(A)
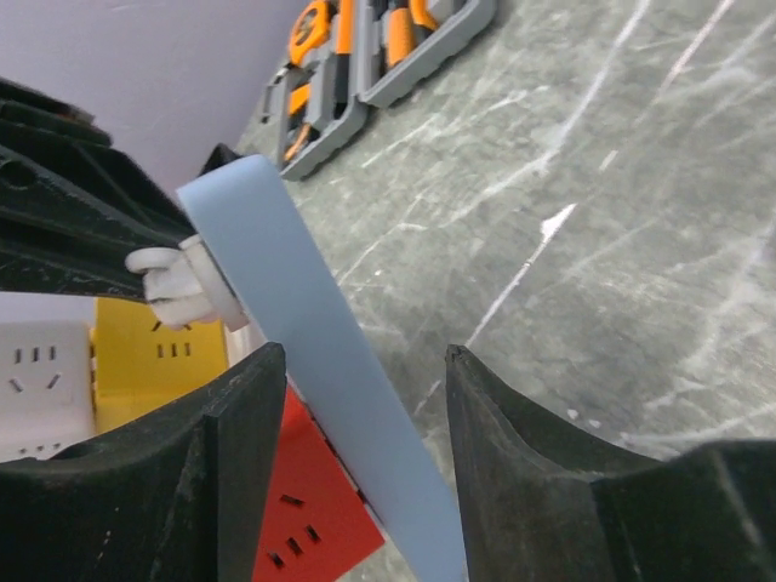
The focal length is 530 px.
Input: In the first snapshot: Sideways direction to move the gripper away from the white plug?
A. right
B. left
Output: A
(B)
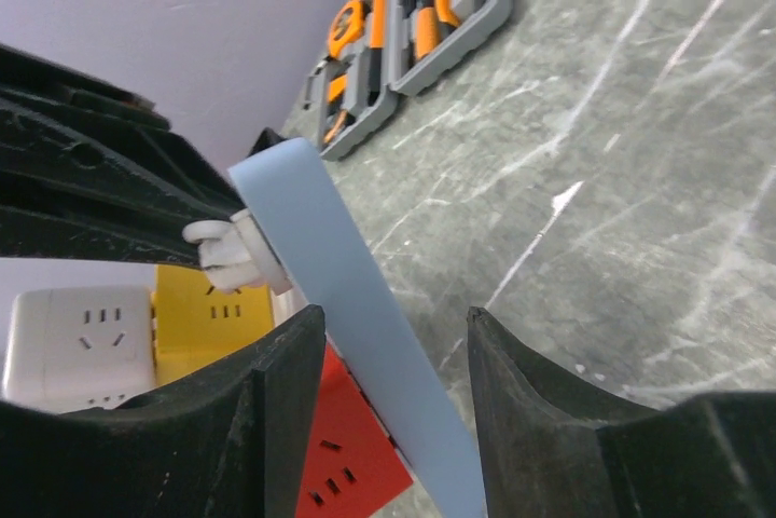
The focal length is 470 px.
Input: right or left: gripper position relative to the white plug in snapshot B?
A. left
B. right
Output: B
